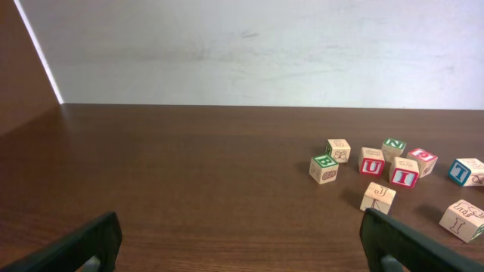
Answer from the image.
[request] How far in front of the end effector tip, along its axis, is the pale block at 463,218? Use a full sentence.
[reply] Moving straight along its axis, the tool tip reaches the level of the pale block at 463,218 after 13.6 cm.
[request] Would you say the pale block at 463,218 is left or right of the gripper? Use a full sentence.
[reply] For alignment with the pale block at 463,218, the direction of travel is right.
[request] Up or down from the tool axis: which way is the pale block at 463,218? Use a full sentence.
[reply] To aim directly at the pale block at 463,218, the end effector must shift, in its own frame, down.
